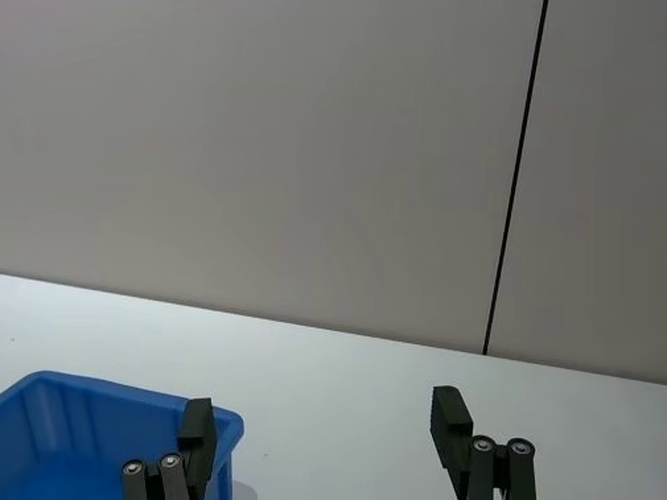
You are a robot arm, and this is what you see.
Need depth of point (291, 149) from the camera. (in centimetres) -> 56.6 cm.
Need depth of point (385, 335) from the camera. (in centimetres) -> 61.0 cm.
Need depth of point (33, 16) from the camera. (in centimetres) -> 58.7 cm.
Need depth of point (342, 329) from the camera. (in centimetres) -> 62.2 cm.
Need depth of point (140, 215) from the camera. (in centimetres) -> 64.5 cm.
